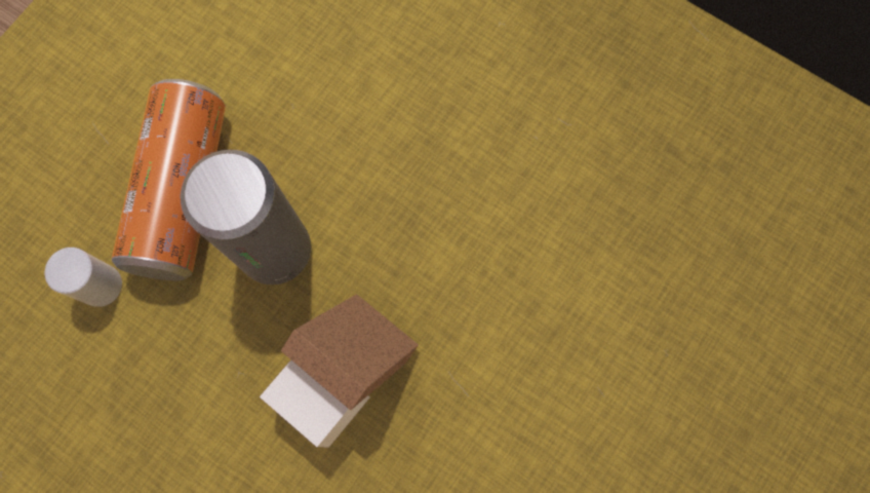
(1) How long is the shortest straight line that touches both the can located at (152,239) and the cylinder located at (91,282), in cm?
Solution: 0.7 cm.
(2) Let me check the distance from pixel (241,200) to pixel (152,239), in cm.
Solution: 11.4 cm.
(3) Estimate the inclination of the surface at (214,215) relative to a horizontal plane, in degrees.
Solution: 0°.
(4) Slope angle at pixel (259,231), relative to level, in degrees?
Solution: 89°.
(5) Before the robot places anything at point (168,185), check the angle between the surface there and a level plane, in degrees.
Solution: 21°.
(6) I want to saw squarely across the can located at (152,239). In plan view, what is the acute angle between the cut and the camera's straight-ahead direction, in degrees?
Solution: 83°.
